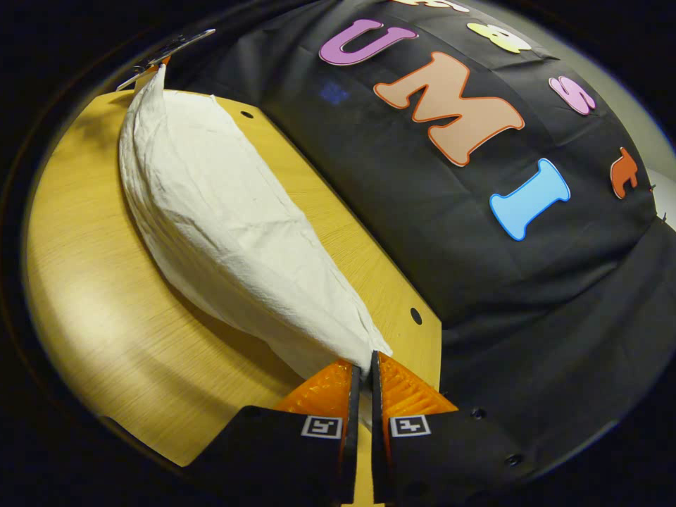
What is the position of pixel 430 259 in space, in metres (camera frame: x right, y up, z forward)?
(0.288, -0.020, 0.661)

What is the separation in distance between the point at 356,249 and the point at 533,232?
548 millimetres

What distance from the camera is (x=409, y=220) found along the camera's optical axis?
24.91 inches

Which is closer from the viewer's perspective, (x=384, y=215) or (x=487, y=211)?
(x=487, y=211)

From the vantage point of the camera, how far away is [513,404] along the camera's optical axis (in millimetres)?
416

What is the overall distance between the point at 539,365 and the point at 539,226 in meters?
0.563

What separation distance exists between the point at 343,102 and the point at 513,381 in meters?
1.221

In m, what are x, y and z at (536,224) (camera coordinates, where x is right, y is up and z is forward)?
(0.589, 0.107, 0.479)

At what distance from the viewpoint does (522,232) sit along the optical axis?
50.5cm

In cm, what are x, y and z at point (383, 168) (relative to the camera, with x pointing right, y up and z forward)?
(12.6, 28.1, 60.4)

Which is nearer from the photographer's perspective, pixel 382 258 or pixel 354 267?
pixel 354 267

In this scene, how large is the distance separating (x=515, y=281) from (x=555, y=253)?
0.192 m

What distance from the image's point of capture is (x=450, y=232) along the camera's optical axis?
597mm

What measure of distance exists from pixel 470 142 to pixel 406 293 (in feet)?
1.744

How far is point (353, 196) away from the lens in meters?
0.682

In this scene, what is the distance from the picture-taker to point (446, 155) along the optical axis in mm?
511

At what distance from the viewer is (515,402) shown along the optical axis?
41.6 centimetres

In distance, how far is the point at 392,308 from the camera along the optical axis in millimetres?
502

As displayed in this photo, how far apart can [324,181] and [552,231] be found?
0.767 m

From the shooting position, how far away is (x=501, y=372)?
56.0 centimetres
